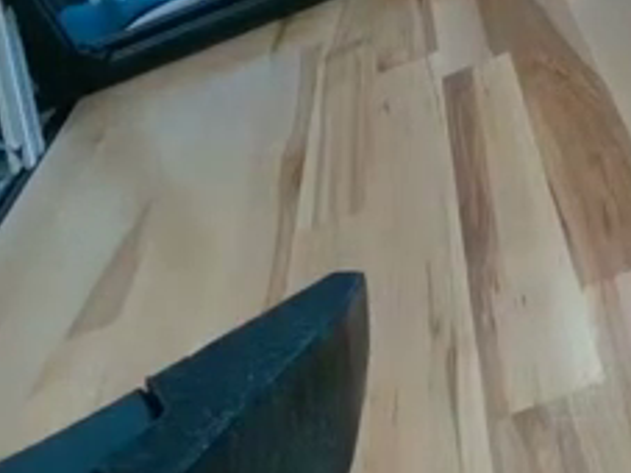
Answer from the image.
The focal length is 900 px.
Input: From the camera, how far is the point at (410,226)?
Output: about 43.5 cm
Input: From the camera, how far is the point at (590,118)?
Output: about 43.3 cm
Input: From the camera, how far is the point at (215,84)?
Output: about 70.6 cm
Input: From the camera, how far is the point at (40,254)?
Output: about 60.0 cm
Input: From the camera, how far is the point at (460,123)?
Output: about 48.9 cm
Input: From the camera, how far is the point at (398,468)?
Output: about 32.2 cm
